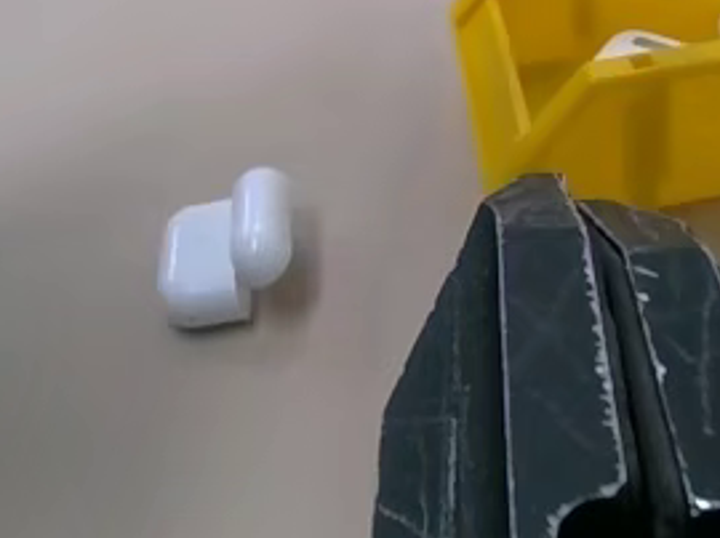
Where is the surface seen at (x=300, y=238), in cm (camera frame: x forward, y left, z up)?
(39.9, 2.1, 1.2)

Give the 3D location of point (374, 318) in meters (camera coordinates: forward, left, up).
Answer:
(0.368, -0.006, -0.016)

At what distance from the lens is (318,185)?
41.5 centimetres

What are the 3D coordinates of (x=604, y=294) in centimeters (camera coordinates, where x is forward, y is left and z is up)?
(7.1, -1.7, -0.2)

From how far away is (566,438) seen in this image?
0.06 metres

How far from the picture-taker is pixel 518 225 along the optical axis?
0.248ft

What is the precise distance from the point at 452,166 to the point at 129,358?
0.14 metres

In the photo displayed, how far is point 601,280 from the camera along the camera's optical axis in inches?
2.82

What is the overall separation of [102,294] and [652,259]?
346mm

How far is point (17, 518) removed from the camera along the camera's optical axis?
0.35 meters

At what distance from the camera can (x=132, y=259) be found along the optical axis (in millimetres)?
409

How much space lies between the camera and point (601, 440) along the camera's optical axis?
60mm

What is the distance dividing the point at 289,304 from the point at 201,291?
0.100ft

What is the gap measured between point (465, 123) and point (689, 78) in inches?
4.92

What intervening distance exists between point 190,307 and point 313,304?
42 mm

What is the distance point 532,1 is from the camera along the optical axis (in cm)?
39.7

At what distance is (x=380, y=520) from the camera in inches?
2.41
